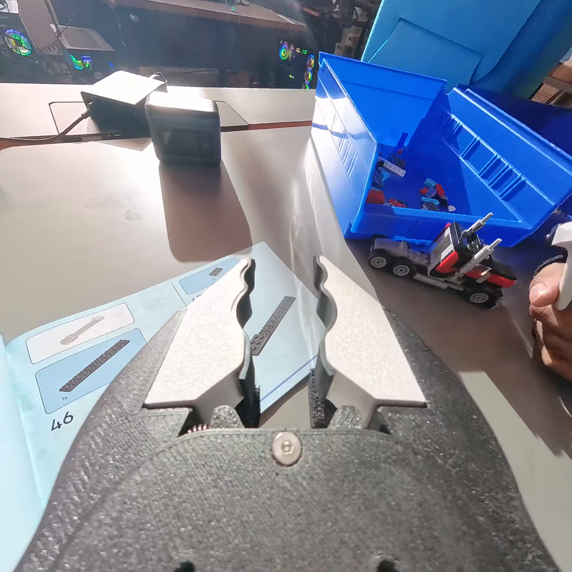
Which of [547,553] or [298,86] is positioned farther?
[298,86]

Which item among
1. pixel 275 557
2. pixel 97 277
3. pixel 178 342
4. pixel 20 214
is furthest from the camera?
pixel 20 214

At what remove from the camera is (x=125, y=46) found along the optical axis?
57.46 inches

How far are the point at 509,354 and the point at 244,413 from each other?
0.239 m

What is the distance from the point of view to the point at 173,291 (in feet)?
0.632

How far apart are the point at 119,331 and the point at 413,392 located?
180 millimetres

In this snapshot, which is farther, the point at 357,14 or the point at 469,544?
the point at 357,14

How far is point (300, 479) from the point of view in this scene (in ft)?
0.150

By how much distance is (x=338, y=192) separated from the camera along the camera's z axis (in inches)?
11.17

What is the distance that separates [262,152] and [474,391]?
1.224 feet

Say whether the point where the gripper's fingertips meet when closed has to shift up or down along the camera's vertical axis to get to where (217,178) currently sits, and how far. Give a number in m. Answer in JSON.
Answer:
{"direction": "up", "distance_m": 0.116}

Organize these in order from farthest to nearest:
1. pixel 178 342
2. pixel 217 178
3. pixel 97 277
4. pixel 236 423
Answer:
pixel 217 178, pixel 97 277, pixel 178 342, pixel 236 423

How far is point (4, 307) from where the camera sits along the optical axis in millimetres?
162

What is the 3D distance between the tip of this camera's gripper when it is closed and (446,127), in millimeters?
400

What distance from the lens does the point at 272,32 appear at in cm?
246.6

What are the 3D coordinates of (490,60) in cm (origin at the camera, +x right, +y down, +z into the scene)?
(34.4, -37.8, 40.3)

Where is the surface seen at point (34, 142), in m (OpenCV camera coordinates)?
(-0.286, -0.163, 0.272)

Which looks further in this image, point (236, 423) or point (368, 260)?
point (368, 260)

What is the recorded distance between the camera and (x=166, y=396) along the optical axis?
6.4 centimetres

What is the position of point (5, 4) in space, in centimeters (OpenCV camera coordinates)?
(-181.3, -182.5, 155.3)

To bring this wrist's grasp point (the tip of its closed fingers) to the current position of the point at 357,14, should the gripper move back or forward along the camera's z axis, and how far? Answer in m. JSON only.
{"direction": "forward", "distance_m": 2.553}

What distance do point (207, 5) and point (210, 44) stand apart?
0.450m

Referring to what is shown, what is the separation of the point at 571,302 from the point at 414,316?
10.4cm

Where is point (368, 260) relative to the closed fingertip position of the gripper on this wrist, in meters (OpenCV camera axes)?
(0.084, -0.010, 0.094)

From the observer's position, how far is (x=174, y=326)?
86 millimetres

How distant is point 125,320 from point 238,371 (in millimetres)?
142

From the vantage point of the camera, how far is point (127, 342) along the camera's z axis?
16.2cm
